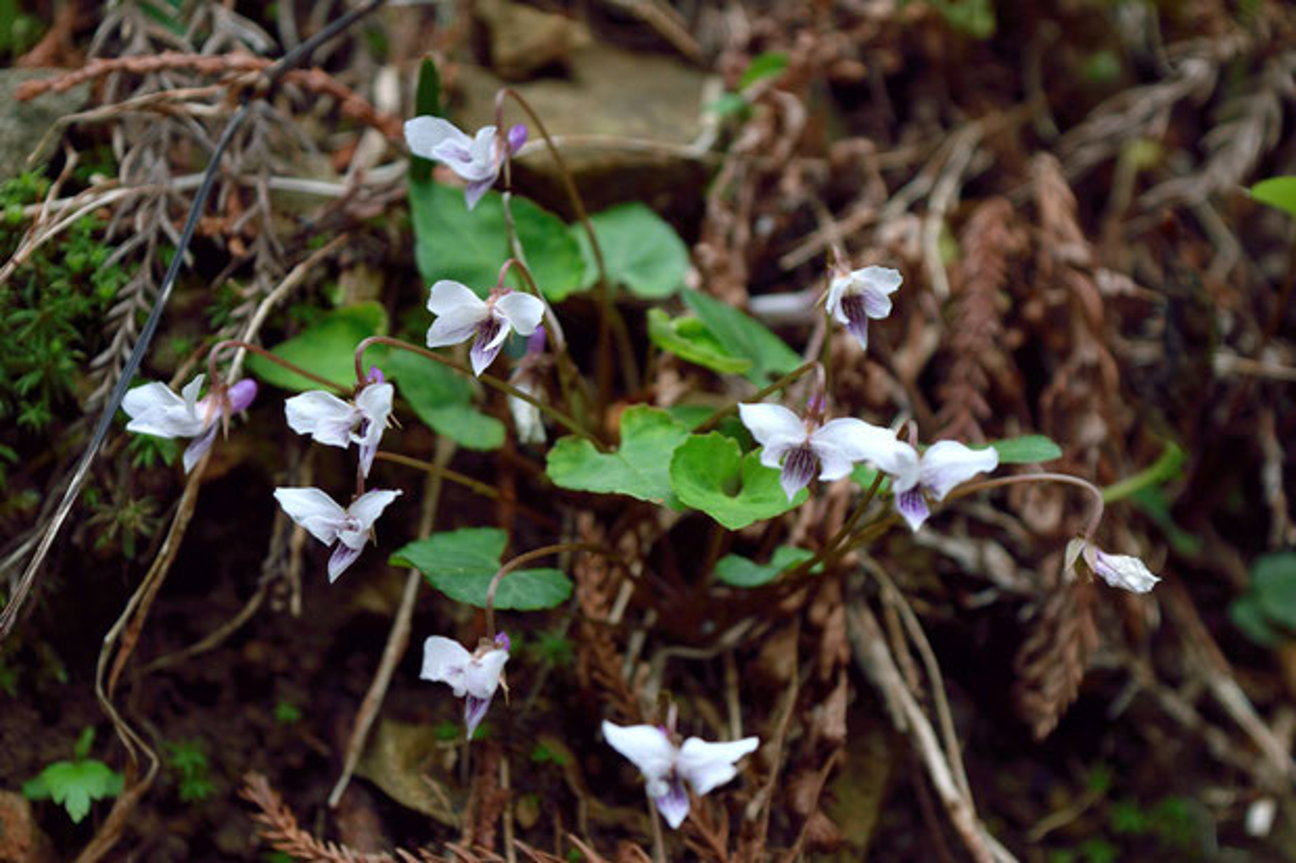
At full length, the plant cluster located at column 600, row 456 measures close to 12.5 cm.
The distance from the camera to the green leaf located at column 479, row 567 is 15.1 cm.
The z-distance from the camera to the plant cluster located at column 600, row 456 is 15.5 cm.
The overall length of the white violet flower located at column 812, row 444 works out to 1.6 cm.
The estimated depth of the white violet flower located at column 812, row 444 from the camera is 13.7 cm.
